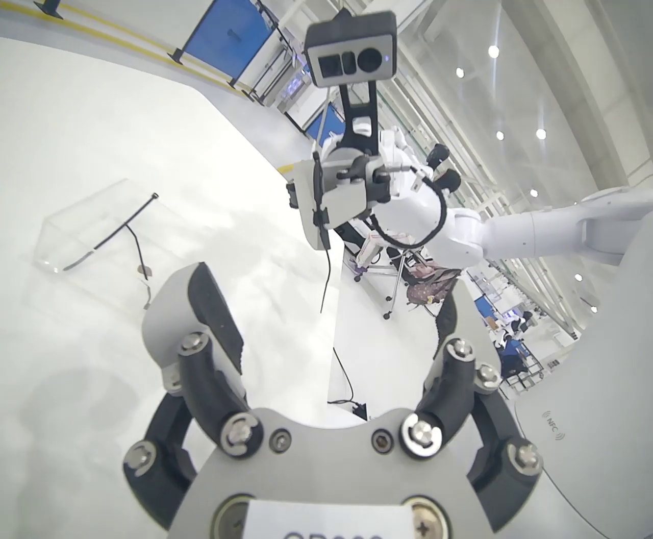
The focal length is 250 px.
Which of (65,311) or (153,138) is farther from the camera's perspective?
(153,138)

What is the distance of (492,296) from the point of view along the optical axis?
486.3cm

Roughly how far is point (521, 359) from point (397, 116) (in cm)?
493.9

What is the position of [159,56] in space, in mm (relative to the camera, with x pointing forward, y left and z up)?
(2206, 1683, 2077)

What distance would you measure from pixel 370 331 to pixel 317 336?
1.772 metres

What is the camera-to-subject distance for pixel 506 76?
3705 millimetres

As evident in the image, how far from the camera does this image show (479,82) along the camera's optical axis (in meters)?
4.030

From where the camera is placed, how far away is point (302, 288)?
41.6 cm

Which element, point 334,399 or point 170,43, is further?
point 170,43

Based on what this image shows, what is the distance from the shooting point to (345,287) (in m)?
2.246

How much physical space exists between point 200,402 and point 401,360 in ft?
7.575

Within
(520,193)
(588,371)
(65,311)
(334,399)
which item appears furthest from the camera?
(520,193)

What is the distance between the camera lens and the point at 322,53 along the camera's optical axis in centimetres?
16.9

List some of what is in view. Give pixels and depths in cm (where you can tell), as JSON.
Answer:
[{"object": "zip tie", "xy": [330, 266]}, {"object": "tray", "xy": [71, 230], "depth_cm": 18.8}]

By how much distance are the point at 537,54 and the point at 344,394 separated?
17.474ft

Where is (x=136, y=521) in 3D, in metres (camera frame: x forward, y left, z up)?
(0.119, 0.107, -0.139)

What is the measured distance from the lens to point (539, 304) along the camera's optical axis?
4.765 m

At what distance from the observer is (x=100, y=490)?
0.116m
